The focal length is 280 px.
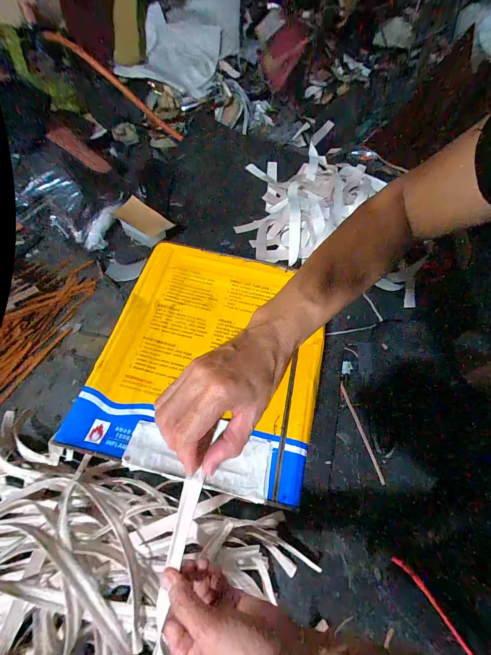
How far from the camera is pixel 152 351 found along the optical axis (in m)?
0.301

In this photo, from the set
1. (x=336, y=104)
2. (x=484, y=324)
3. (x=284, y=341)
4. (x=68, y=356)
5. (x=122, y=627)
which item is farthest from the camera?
(x=336, y=104)

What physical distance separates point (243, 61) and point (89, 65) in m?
0.535

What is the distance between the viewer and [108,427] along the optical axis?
25.8cm

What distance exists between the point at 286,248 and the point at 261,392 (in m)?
0.539

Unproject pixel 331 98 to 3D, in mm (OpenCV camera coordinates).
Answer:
(320, -849, 1026)

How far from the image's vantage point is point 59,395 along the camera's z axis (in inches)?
20.54

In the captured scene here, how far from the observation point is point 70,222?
0.702 meters

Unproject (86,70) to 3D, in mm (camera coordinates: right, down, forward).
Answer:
(-463, -751, 808)

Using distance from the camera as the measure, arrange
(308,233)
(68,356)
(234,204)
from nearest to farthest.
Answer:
(68,356), (308,233), (234,204)

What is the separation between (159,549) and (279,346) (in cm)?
29.4

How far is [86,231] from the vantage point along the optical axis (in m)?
0.699

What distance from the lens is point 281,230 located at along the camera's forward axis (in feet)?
2.355

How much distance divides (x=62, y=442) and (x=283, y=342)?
21.6 centimetres

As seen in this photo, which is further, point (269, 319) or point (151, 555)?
point (151, 555)

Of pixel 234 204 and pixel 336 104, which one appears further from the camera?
pixel 336 104

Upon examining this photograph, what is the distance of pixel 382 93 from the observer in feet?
3.324

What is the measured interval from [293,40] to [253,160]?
12.57 inches

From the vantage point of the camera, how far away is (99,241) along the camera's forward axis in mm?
690

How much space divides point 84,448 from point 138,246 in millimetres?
592

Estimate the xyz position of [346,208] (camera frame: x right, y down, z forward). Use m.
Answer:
(0.255, -0.299, 0.699)

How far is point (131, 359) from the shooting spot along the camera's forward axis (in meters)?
0.293

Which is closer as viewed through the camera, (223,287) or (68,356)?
(223,287)
